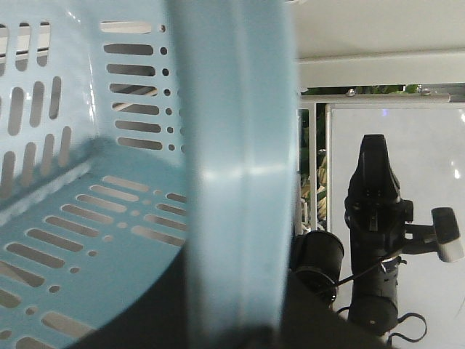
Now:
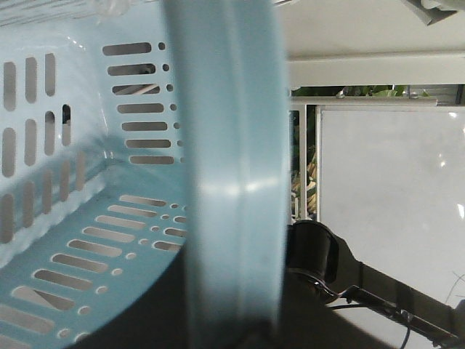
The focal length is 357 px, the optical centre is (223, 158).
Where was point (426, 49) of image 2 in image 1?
[439, 48]
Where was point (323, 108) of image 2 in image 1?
[333, 107]
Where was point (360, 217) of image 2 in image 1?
hidden
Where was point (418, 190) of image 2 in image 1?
[431, 190]
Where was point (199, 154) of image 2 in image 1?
moved
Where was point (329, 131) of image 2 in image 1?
[339, 129]
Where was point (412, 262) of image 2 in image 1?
[425, 264]
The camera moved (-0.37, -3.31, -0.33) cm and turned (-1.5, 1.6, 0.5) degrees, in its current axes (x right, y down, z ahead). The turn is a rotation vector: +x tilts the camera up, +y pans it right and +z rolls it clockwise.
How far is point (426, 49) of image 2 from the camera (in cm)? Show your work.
Match in image 1: (439, 48)
Lens distortion: small
With the camera's turn undone = (439, 48) rotated by (1.5, -1.6, -0.5) degrees = (426, 38)
Parallax in y = 38 - 49 = -11 px
Pixels from centre = 38 - 158 = -120 px
Depth = (focal length * move down - pixels from centre * move ahead) / parallax = (357 * (-3.31) - (-120) * (-0.33)) / (-11) = (-1181.67 - 39.6) / (-11) = -1221.27 / (-11) = 111.0 cm
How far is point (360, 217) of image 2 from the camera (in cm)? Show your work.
Match in image 1: hidden, so can't triangulate
Depth ~ 105.4 cm
